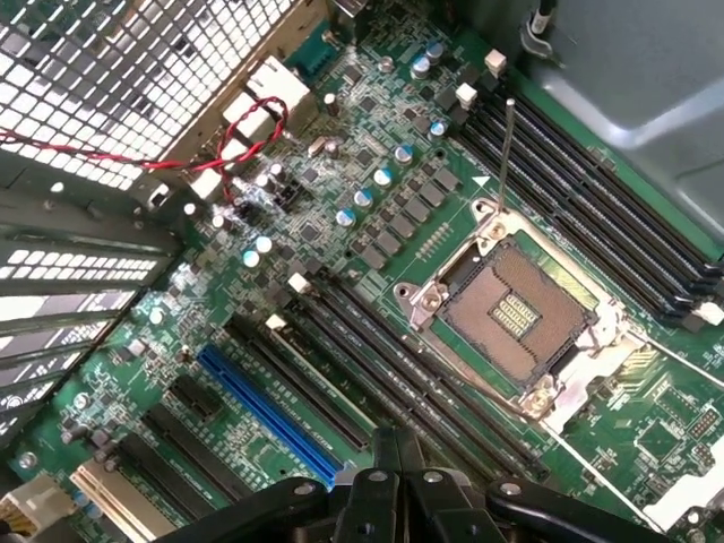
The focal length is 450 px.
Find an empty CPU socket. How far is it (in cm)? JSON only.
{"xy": [517, 318], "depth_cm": 21.6}
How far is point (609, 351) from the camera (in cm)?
20.6
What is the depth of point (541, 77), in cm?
21.3
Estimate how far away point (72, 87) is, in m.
0.129
